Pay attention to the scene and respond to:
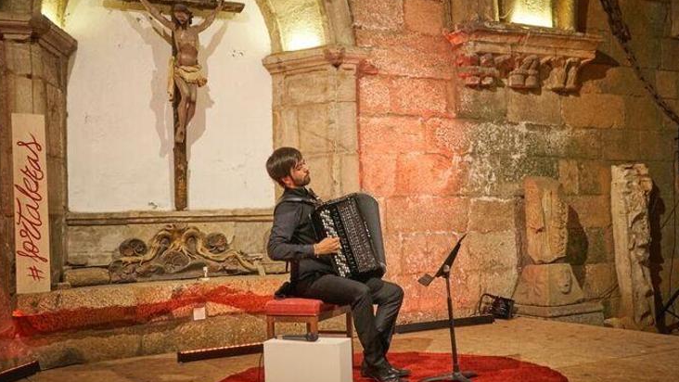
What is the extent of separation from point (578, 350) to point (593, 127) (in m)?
3.05

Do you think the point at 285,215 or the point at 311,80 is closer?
the point at 285,215

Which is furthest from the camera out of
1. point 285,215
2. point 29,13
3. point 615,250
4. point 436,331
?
point 615,250

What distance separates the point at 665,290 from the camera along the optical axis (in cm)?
749

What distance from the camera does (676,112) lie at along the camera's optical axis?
7.60 meters

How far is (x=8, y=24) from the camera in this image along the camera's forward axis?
4.90m

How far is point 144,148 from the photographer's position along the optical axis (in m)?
5.94

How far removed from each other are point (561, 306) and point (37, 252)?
420 centimetres

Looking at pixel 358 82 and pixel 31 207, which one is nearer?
pixel 31 207

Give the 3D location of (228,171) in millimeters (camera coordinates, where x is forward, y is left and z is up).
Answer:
(6195, 935, 161)

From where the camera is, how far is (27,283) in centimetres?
495

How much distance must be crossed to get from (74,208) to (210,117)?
4.25ft

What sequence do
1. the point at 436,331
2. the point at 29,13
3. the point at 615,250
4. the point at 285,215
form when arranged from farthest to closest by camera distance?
the point at 615,250 → the point at 436,331 → the point at 29,13 → the point at 285,215

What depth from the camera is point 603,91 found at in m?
7.23

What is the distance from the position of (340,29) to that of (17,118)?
2531 millimetres

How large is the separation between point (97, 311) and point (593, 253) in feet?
15.1

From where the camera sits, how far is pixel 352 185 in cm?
590

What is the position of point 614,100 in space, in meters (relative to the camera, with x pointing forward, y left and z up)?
(7.29, -2.79, 0.92)

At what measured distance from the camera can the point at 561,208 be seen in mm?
6261

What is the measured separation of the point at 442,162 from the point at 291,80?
58.9 inches

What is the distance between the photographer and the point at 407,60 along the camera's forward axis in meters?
6.32

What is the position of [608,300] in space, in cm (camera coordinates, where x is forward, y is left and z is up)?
(713, -266, -109)

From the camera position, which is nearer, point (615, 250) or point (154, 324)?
point (154, 324)
